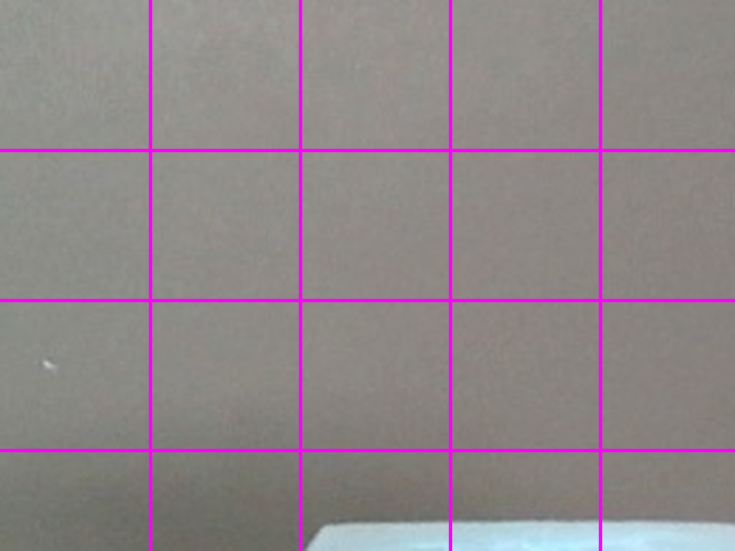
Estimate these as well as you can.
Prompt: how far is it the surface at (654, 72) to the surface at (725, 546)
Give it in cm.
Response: 35.9

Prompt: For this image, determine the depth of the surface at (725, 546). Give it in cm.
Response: 14.2

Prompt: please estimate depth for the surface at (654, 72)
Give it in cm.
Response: 46.9

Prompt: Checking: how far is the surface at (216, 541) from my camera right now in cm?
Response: 57.6

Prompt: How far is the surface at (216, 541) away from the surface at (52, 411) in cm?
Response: 10.8

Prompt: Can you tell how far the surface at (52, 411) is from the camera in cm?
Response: 59.8

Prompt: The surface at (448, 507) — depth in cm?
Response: 52.9

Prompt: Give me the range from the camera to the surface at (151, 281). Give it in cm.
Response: 56.7

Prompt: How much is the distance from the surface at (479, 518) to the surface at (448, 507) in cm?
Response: 1.6

